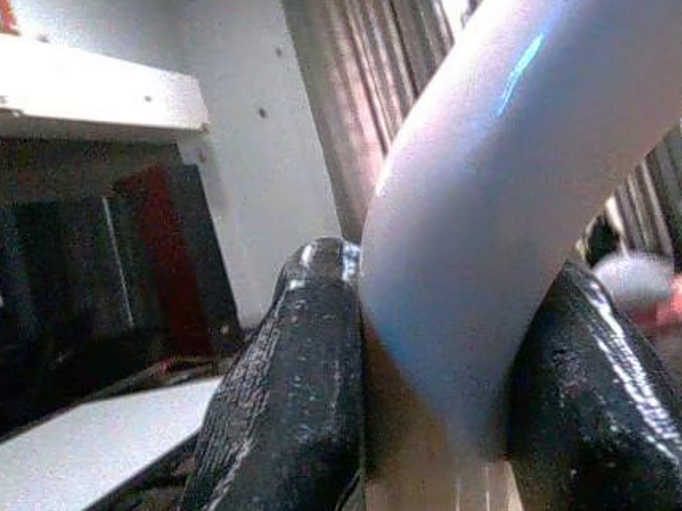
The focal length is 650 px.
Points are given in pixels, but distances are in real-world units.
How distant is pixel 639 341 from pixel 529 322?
0.011 meters

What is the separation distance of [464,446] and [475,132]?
3.6 cm

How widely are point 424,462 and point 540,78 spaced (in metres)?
0.044

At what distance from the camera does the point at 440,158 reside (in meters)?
0.064

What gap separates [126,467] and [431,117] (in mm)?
1026

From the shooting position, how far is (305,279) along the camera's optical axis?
73 mm

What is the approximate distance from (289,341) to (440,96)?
0.096 ft

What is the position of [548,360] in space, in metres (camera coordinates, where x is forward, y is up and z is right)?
(0.067, -0.011, 0.022)

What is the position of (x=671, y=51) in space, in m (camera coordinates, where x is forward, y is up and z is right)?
(0.059, 0.019, 0.031)

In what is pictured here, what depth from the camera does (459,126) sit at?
0.206 feet

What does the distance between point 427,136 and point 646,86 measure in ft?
0.071

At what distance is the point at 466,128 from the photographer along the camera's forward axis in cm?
6.2

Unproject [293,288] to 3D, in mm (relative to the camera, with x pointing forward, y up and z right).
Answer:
(72, -4, -5)

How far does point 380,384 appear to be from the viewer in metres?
0.072

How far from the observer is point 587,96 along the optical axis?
0.194ft

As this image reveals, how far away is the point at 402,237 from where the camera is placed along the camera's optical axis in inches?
2.63

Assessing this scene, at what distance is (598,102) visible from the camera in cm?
6.0

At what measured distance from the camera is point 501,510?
0.083 meters
